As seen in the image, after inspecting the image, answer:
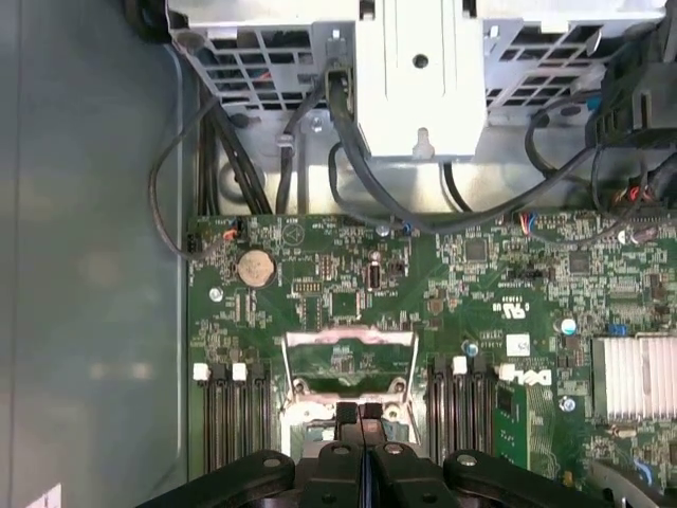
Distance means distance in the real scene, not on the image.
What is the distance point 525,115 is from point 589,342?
138mm

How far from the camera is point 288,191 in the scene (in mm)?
253

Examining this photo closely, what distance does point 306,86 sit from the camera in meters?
0.215

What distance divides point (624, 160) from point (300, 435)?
247 millimetres

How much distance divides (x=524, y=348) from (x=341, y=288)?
107 millimetres

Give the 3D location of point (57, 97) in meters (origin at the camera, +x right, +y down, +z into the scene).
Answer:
(-0.087, -0.050, 0.130)

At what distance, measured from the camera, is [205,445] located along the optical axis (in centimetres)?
23.1

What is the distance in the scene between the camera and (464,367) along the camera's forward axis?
0.214 metres

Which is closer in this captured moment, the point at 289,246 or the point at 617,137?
the point at 617,137

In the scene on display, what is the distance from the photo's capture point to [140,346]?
0.615ft

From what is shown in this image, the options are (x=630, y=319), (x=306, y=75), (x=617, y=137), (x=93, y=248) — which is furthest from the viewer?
(x=630, y=319)

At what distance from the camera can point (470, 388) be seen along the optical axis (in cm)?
22.8

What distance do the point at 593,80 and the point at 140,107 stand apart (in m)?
0.220

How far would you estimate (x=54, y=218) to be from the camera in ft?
0.418

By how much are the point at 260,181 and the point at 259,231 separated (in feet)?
0.118

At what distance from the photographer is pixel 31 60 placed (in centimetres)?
11.9

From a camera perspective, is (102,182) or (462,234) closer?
(102,182)

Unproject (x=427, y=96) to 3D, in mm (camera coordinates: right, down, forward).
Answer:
(34, -60, 156)

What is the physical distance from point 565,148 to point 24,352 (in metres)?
0.279

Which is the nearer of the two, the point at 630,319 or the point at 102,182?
the point at 102,182

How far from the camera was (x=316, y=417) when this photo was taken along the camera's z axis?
0.225 meters

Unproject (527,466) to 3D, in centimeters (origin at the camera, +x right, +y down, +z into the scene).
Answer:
(9.0, 9.8, 19.6)

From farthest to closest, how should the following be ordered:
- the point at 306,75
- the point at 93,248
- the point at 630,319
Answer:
the point at 630,319, the point at 306,75, the point at 93,248
